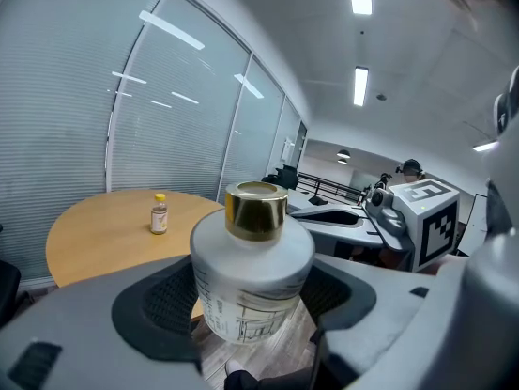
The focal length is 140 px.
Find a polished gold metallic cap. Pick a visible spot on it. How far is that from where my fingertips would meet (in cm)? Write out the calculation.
Where the fingertips would meet: at (258, 251), depth: about 11.0 cm
Polished gold metallic cap: at (254, 207), depth: about 5.3 cm
Ahead = object depth - fingertip depth = 5.3 - 11.0 = -5.7 cm
Right of the fingertips: about -0.6 cm
Down from the fingertips: about -4.6 cm
Distance = sqrt(ahead^2 + right^2 + down^2) = sqrt((-5.7)^2 + (-0.6)^2 + (-4.6)^2) = 7.3 cm
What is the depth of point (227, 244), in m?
0.061
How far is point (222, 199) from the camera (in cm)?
178.2
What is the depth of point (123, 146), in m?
0.753
